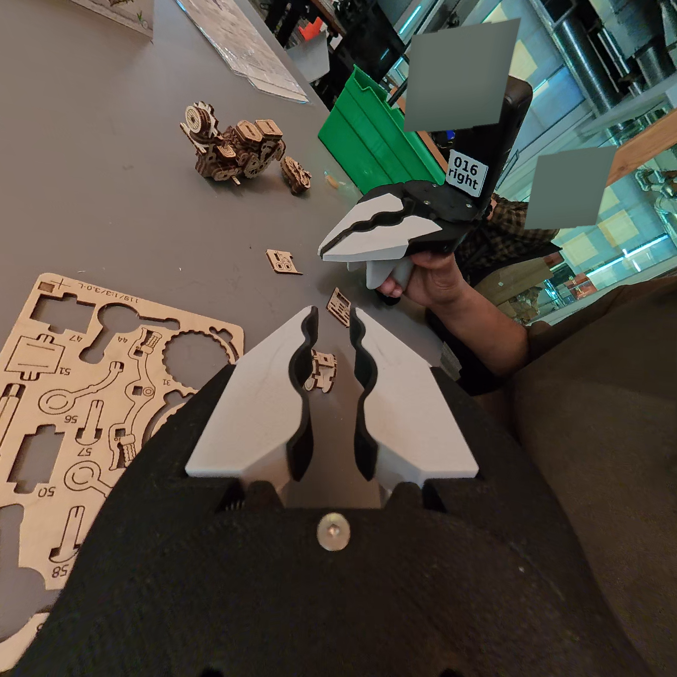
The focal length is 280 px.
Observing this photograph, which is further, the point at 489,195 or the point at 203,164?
the point at 489,195

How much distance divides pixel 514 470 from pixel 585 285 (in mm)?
5794

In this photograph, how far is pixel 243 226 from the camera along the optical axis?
23.1cm

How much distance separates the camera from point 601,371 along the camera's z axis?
0.806ft

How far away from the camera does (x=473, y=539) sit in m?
0.05

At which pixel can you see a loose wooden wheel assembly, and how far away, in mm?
[296, 175], 307 mm

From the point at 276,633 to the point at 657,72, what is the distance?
18.784 feet

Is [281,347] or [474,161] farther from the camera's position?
[474,161]

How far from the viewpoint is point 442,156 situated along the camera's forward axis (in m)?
1.44

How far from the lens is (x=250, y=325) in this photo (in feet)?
0.62

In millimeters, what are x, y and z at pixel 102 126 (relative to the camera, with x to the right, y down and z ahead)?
(-151, -136, 182)

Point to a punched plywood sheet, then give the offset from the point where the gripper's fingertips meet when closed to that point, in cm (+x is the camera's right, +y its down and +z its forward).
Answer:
[73, 384], offset (-10.3, 3.2, -4.2)

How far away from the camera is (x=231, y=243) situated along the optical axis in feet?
0.69

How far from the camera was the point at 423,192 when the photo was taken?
25.5 centimetres

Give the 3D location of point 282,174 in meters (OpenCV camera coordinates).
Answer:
(-0.063, -0.184, 0.319)

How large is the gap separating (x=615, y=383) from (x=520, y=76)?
7098 millimetres

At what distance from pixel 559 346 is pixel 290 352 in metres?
0.33

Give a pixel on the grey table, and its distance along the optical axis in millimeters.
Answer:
(110, 190), 164 millimeters

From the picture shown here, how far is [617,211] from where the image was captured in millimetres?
4487

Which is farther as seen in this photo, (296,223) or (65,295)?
(296,223)
